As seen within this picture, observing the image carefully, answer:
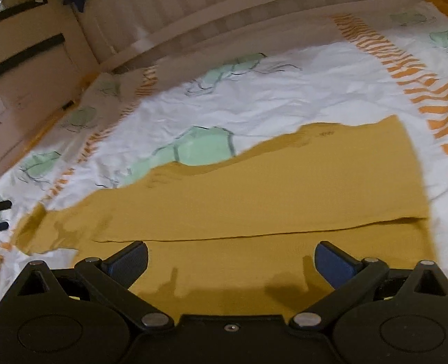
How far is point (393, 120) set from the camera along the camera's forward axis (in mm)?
247

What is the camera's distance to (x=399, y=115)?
261 millimetres

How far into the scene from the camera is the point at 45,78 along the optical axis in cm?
100.3

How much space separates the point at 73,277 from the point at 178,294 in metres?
0.139

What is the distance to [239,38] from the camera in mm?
921

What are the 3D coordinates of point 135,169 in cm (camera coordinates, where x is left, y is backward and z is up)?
(16.5, -46.6, 2.3)

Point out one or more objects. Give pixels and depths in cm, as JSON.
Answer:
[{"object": "mustard-yellow garment", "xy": [264, 185], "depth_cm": 26.3}, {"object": "patterned sheet", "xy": [299, 89], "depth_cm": 43.6}]

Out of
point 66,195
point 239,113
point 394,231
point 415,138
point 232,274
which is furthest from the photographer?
point 66,195

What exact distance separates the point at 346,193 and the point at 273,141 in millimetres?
133

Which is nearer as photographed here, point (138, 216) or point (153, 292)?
point (153, 292)

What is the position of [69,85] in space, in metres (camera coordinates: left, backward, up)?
(0.822, -1.125, 0.513)

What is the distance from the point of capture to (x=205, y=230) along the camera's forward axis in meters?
0.250

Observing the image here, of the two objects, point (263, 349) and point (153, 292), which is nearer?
point (263, 349)

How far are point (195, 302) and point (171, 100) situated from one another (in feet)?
2.270

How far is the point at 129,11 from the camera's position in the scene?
104.7cm

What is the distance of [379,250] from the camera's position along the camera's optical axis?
15.5 centimetres

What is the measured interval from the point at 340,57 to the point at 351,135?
0.326 meters

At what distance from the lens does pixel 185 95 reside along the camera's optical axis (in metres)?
0.739
